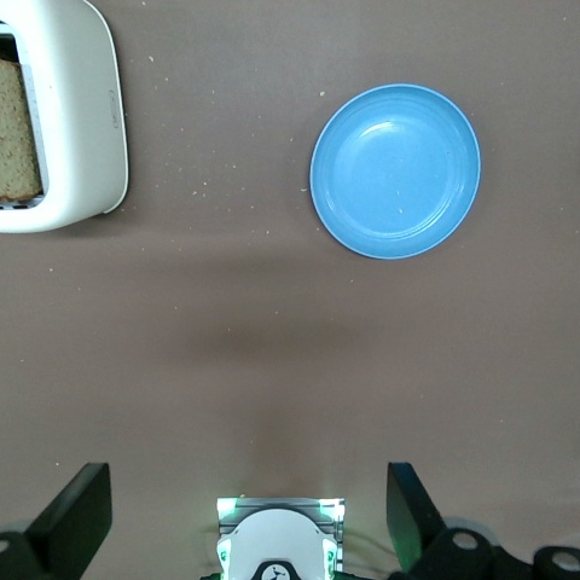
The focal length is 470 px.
Toward which side of the image, left or right, must the blue plate at (x=396, y=169) move to be horizontally centred?
Left.
For a robot that picked up the blue plate at (x=396, y=169), which way would it carry it to reach the white toaster at (x=73, y=98), left or right in the frame?
Left.
Is the blue plate at (x=396, y=169) narrow enough relative to a 370 millimeters gripper opening?
Yes.
